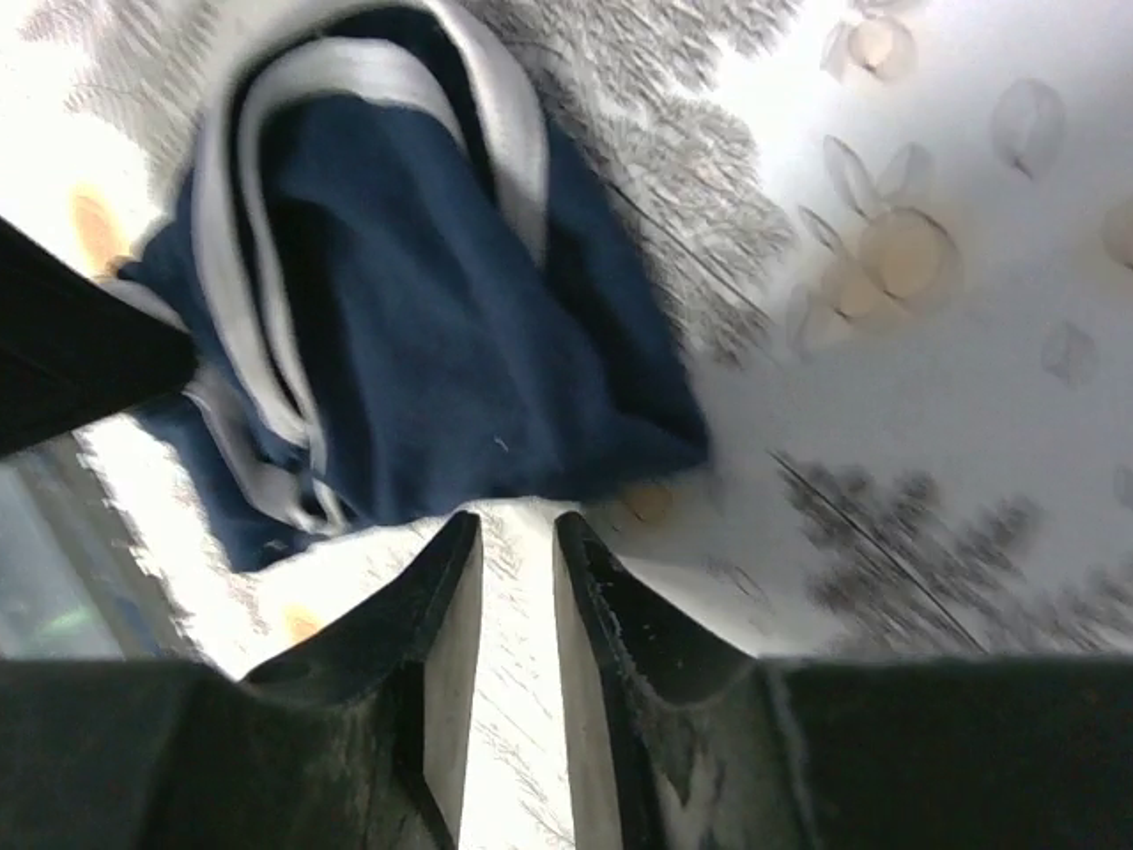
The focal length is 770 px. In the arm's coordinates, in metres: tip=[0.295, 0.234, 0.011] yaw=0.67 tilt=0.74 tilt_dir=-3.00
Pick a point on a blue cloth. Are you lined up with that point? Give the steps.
Blue cloth: at (496, 372)
Spot straight below the gripper: (545, 506)
Offset right in the picture ≈ -0.004 m
Offset up in the picture ≈ 0.032 m
Picture right, in the arm's axes = (cos(yaw), sin(yaw)) = (cos(0.67), sin(0.67)) = (0.784, 0.621)
Picture up, in the arm's axes = (-sin(yaw), cos(yaw)) = (-0.621, 0.784)
Move = offset right * picture right + offset up * picture up = -0.004 * (0.784, 0.621) + 0.032 * (-0.621, 0.784) = (-0.023, 0.023) m
Target = tip + move = (0.295, 0.234) + (-0.023, 0.023) = (0.272, 0.257) m
Length of the move = sqrt((-0.023)^2 + 0.023^2) = 0.033 m
Lined up (within 0.02 m)? 0.033 >= 0.02, so no
